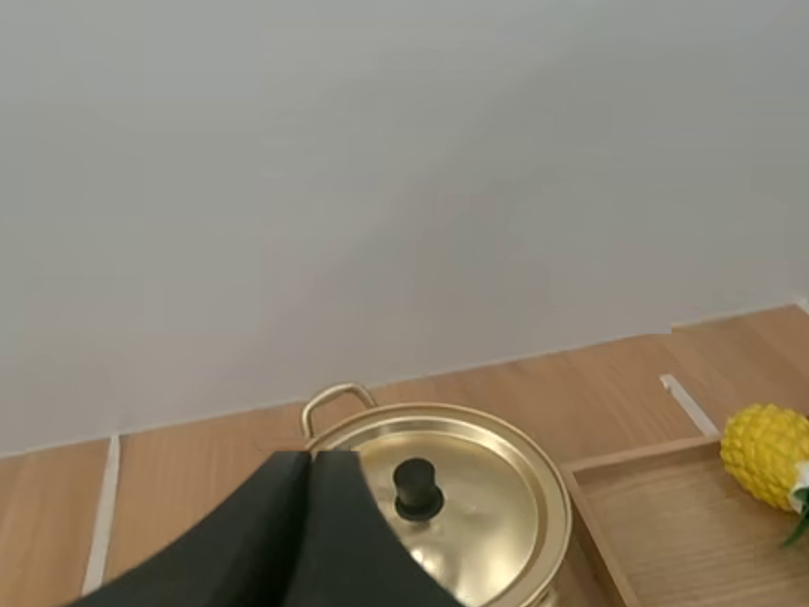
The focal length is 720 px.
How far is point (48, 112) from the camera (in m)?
0.443
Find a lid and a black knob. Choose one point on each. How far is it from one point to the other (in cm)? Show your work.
Lid: pixel (474, 497), depth ≈ 40.3 cm
Black knob: pixel (421, 497), depth ≈ 38.6 cm
Offset across the image ≈ 3.1 cm
Depth offset = 40.3 - 38.6 = 1.7 cm
Straight-line distance = sqrt(offset across the image^2 + depth offset^2) = sqrt(3.1^2 + 1.7^2) = 3.5 cm
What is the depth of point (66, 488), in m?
0.543
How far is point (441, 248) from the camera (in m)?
0.549
